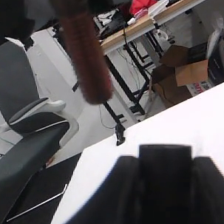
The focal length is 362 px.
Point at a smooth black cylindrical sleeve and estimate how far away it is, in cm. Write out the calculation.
Location: (164, 205)
Opposite edges: (140, 202), (191, 203)
Size in pixels = √((191 - 140)² + (203 - 202)²) = 51 px
True size ≈ 1.5 cm
Depth = focal length × true size / size in pixels = 362 × 1.5 / 51 = 10.6 cm
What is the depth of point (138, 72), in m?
3.46
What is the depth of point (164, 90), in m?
2.43
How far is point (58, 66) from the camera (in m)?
3.73
